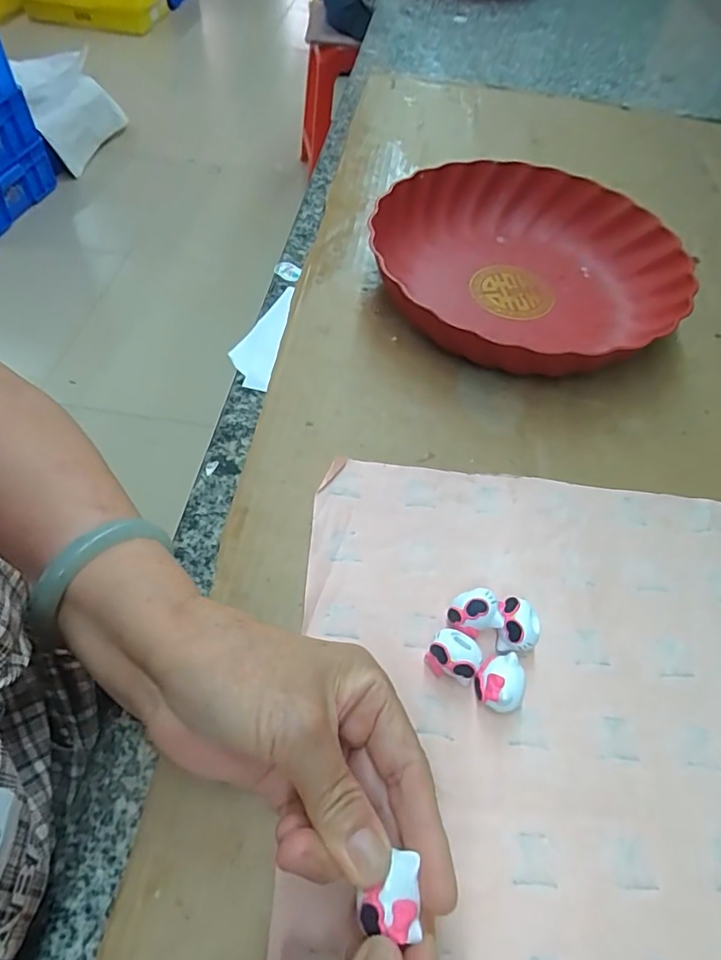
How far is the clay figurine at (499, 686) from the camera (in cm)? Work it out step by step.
Endpoints: (499, 654), (499, 713)
Real size ≈ 2.9 cm
Apparent size = 713 − 654 = 59 px
Focal length ≈ 530 px
Distance = focal length × real size / apparent size = 530 × 2.9 / 59 = 26.1 cm
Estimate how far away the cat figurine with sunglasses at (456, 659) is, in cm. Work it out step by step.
Endpoints: (429, 644), (478, 670)
Real size ≈ 2.7 cm
Apparent size = √((478 − 429)² + (670 − 644)²) = 55 px
Distance = focal length × real size / apparent size = 530 × 2.7 / 55 = 26.0 cm
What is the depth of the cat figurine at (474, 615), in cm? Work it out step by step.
Endpoints: (446, 618), (502, 618)
Real size ≈ 2.9 cm
Apparent size = 502 − 446 = 56 px
Distance = focal length × real size / apparent size = 530 × 2.9 / 56 = 27.4 cm
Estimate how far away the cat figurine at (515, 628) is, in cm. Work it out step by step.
Endpoints: (518, 597), (518, 653)
Real size ≈ 2.9 cm
Apparent size = 653 − 597 = 56 px
Distance = focal length × real size / apparent size = 530 × 2.9 / 56 = 27.4 cm
